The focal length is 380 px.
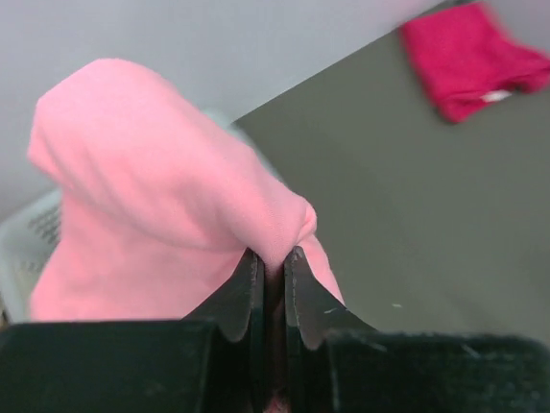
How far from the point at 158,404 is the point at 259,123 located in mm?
652

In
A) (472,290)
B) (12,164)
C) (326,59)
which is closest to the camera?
(12,164)

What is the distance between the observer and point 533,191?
23.51 inches

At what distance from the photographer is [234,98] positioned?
614mm

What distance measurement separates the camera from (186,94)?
54.0 cm

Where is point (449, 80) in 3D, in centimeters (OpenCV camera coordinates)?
(30.3, -21.9, 64.7)

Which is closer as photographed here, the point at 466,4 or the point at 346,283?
the point at 346,283

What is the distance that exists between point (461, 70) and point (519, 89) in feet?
0.41

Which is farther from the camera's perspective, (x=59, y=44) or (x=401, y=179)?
(x=401, y=179)

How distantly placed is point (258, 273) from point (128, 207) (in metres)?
0.08

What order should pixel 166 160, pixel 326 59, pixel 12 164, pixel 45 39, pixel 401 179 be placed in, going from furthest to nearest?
1. pixel 326 59
2. pixel 401 179
3. pixel 12 164
4. pixel 45 39
5. pixel 166 160

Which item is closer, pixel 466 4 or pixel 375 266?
pixel 375 266

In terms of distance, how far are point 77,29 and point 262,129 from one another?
33.5 cm

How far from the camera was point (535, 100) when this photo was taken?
26.31 inches

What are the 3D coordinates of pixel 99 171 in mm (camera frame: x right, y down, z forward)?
(-75, -15, 158)

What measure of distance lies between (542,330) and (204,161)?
575 mm

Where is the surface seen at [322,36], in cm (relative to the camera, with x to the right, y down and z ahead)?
(7.9, -28.5, 62.8)

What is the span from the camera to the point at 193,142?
0.15 metres

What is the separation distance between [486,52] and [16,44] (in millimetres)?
707

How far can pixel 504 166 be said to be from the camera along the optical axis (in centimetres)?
61.7

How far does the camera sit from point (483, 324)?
0.52 metres

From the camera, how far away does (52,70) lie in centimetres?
39.3

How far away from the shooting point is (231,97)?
60.6 centimetres
